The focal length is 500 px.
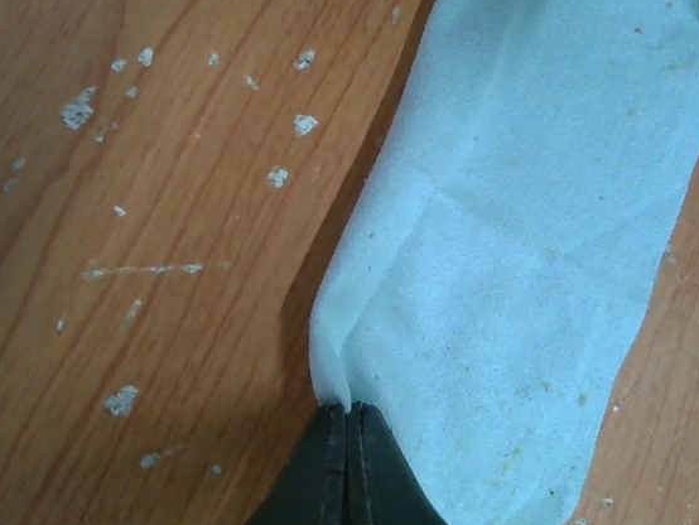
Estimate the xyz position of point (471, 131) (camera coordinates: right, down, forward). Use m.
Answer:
(0.026, -0.028, 0.104)

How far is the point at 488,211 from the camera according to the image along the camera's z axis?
0.340ft

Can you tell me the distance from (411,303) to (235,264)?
1.42 inches

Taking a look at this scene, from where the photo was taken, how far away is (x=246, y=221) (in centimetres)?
9.7

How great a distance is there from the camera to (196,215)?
95mm

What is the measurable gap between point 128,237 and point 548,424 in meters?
0.093

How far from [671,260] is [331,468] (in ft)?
0.301

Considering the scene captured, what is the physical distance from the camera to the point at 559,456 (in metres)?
0.105

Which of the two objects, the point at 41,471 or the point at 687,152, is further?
the point at 687,152

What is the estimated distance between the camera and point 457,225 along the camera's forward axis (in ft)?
0.336

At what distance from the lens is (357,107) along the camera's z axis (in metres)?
0.102

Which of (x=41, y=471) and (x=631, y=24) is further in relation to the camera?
(x=631, y=24)

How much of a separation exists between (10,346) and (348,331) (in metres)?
0.063

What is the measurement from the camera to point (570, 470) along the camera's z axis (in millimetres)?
105

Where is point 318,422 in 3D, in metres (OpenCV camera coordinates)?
(-0.005, 0.027, 0.084)

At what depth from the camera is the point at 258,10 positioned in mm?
99

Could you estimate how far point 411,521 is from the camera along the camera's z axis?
0.056 m

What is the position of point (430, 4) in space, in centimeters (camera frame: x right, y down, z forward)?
(1.8, -5.6, 10.6)

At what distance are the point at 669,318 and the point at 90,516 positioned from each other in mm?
127

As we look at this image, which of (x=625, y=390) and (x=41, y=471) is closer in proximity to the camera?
(x=41, y=471)

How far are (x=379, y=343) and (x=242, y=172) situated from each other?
0.143ft
